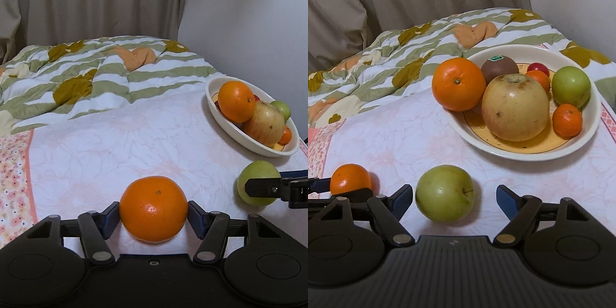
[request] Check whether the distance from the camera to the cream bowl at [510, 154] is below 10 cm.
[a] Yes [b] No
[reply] b
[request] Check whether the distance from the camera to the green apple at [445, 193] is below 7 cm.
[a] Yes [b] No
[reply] b
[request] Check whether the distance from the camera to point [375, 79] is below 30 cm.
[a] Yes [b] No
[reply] b
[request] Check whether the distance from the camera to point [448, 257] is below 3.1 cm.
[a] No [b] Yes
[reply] a
